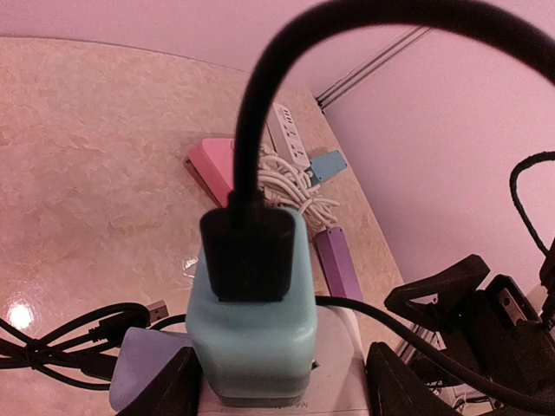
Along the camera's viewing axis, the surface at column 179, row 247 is 0.362 m out.
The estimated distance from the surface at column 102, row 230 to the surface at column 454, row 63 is 0.855 m.
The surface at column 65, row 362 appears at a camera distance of 0.112 m.
